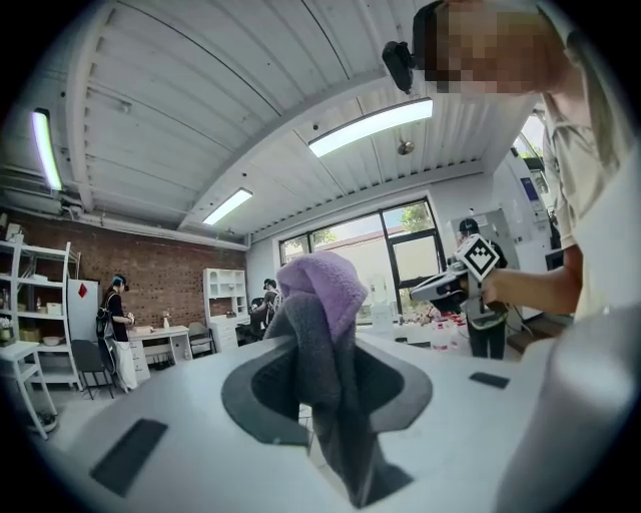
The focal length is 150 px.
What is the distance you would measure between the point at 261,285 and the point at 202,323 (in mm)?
1704

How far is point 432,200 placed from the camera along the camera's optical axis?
2203 millimetres

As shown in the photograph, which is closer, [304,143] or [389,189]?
[304,143]

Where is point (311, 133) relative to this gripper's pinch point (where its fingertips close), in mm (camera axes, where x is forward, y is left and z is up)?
(1309, 126, 1453)

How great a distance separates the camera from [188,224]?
2.73 metres

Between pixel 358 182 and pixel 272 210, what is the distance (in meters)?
1.78

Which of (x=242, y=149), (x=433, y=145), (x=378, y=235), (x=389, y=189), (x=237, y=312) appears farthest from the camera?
(x=237, y=312)

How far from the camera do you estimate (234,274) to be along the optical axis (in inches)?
137.11

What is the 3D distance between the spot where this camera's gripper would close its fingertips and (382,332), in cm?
246.4

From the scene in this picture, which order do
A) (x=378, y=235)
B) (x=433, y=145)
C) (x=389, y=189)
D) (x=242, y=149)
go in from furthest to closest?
(x=378, y=235) → (x=389, y=189) → (x=433, y=145) → (x=242, y=149)

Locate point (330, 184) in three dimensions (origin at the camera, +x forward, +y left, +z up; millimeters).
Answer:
(2427, -130, 1244)

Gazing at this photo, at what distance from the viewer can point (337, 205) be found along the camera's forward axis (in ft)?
9.49

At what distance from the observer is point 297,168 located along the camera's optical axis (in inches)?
76.68

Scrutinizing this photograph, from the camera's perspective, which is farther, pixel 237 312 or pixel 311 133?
pixel 237 312

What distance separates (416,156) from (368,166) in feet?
2.57

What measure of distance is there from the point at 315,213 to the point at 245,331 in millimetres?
2944

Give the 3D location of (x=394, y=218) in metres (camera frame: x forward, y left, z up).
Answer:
(2.761, -1.414, 0.761)

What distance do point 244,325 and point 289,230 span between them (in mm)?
2380

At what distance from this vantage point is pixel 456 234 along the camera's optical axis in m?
1.63

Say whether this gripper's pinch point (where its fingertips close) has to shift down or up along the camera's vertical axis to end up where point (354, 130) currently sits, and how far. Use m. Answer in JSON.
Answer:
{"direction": "up", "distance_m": 1.199}

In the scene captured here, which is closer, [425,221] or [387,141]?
[387,141]

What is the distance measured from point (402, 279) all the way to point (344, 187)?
78.34 inches

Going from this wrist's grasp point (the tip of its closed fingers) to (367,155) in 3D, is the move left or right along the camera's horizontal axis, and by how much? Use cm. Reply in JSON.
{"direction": "right", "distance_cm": 61.5}

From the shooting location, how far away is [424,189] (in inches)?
88.96

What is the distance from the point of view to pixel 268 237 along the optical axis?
150.97 inches

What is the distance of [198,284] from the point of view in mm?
2836

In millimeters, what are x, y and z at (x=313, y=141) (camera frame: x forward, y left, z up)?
(1200, 79, 1080)
